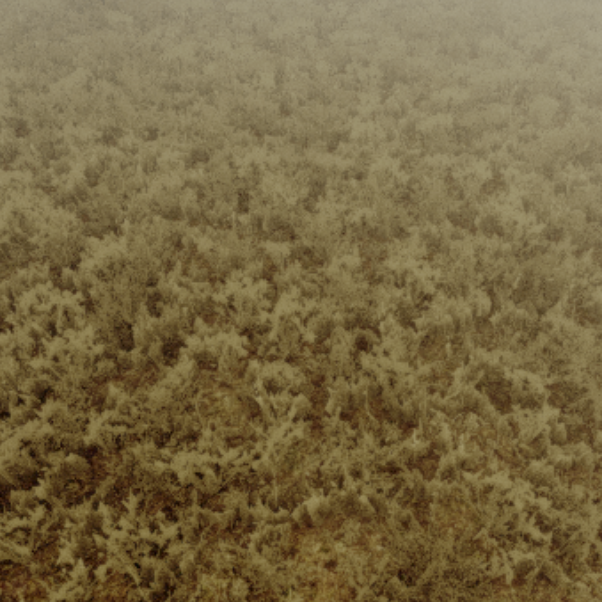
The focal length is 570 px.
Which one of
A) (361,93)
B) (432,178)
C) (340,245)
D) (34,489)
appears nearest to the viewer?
(34,489)

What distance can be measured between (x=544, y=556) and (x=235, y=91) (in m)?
8.31

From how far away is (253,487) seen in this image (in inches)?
198

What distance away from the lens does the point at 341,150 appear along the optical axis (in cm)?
825

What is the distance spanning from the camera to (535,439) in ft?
16.8

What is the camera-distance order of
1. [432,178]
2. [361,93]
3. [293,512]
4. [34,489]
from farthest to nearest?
[361,93] → [432,178] → [34,489] → [293,512]

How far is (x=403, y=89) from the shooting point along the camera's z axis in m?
9.19

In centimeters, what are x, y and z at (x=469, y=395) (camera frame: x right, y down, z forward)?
(160, 86, 531)

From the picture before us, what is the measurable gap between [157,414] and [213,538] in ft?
3.73

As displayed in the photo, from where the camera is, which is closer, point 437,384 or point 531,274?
point 437,384

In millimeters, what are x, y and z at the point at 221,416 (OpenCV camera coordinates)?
(-703, 1032, 5541)

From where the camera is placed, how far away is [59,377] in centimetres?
570

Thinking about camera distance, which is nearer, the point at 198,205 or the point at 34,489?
the point at 34,489

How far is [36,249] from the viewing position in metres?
6.71

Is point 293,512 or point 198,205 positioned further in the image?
point 198,205

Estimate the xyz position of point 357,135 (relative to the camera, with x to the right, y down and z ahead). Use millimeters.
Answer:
(878, -2514, 8299)

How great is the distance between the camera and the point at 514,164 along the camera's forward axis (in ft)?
25.9

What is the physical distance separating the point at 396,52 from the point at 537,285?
624cm

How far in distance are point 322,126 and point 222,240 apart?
299cm

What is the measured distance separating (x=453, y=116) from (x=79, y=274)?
593 centimetres

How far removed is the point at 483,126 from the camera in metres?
8.37

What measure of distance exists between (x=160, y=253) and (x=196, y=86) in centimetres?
471

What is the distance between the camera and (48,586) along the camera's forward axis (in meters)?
4.64
